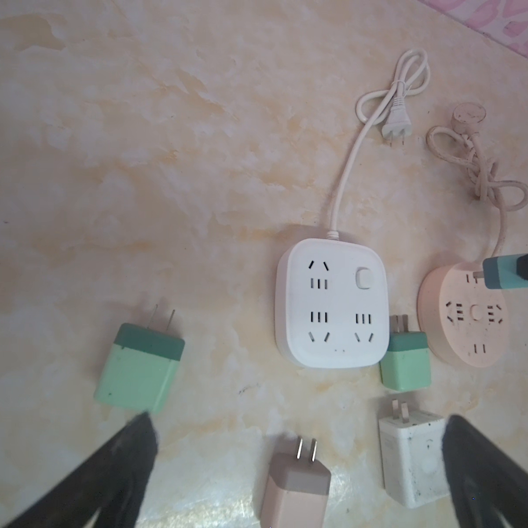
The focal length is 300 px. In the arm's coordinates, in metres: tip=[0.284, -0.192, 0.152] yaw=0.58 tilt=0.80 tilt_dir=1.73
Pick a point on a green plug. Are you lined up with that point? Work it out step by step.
Green plug: pixel (405, 364)
Spot straight below the gripper: (217, 381)
Offset right in the image: about 0.159 m
Offset up in the image: about 0.008 m
Image right, in the arm's axes = (cos(yaw), sin(yaw)) = (cos(0.58), sin(0.58)) = (0.836, 0.548)
Image up, in the arm's axes = (-sin(yaw), cos(yaw)) = (-0.548, 0.836)
Move = offset right * image right + offset up * image up = 0.159 * (0.836, 0.548) + 0.008 * (-0.548, 0.836) = (0.129, 0.094) m
Target = tip + move = (0.284, -0.192) + (0.129, 0.094) = (0.413, -0.098) m
Distance to move = sqrt(0.129^2 + 0.094^2) = 0.160 m
Lined up (within 0.02 m)? 0.160 >= 0.02, so no
